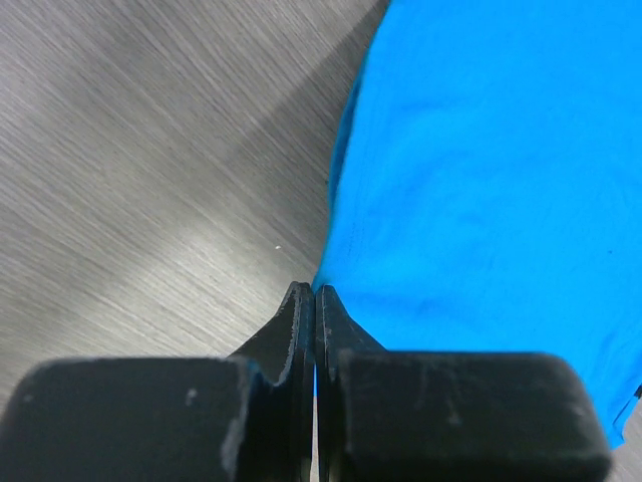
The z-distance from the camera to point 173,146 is 23.9 cm.
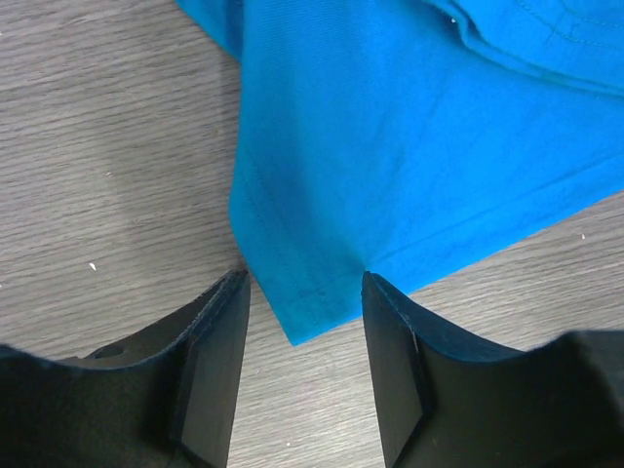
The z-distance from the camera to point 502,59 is 12.7 cm.
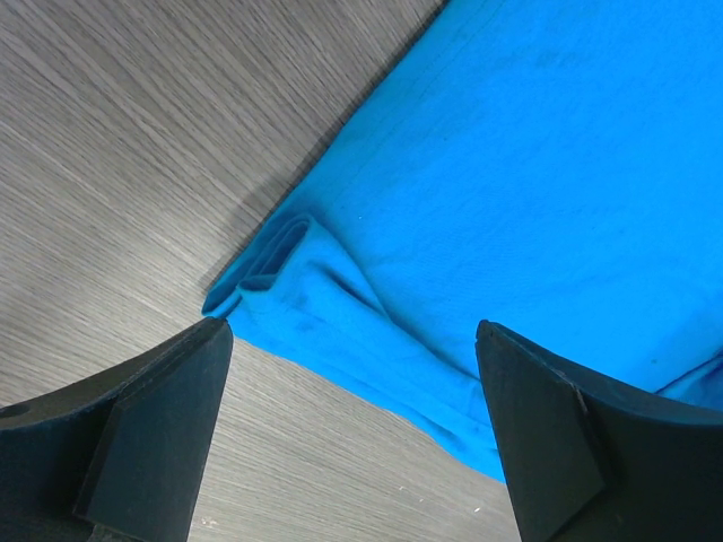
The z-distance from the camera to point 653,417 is 6.5 cm.
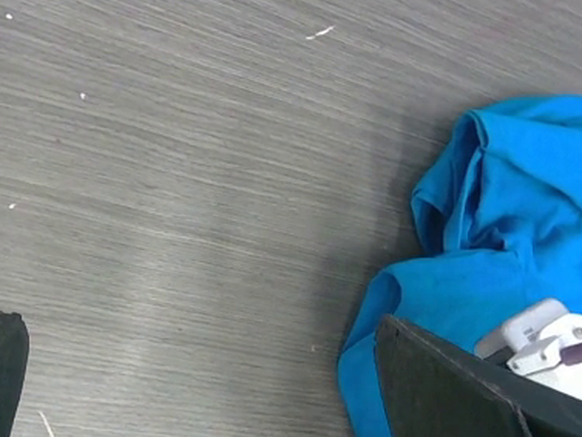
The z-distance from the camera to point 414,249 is 43.0 cm.
